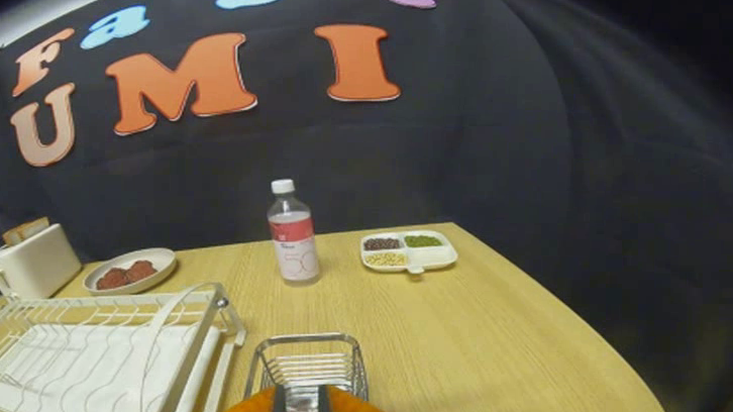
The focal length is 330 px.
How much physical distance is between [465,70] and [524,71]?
181mm

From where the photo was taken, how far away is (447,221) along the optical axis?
31.98 inches

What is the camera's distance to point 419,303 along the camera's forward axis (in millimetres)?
429

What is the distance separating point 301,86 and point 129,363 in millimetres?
665

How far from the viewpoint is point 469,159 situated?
776 millimetres

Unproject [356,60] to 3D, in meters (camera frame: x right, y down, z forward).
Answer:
(-0.001, -0.375, 0.674)

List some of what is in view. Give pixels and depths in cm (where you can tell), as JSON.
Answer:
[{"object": "white wire dish rack", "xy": [81, 365]}, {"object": "bottle", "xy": [292, 239], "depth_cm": 45.0}, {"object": "pale wood-grain table", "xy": [495, 355], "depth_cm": 31.9}, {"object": "silver mesh basket", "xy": [308, 365]}]

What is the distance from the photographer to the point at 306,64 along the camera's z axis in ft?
2.161

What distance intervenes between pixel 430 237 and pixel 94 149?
0.823 m

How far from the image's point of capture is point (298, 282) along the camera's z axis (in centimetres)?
47.4

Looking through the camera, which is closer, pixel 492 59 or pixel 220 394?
pixel 220 394

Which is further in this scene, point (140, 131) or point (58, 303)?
point (140, 131)

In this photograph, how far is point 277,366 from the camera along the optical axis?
0.295m

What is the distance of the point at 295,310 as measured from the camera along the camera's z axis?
0.415m

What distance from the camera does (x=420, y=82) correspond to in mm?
711

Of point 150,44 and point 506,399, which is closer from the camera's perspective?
point 506,399

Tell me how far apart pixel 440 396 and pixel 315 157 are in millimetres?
594

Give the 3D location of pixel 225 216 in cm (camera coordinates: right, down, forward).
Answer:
(-32.7, 2.0, 72.9)
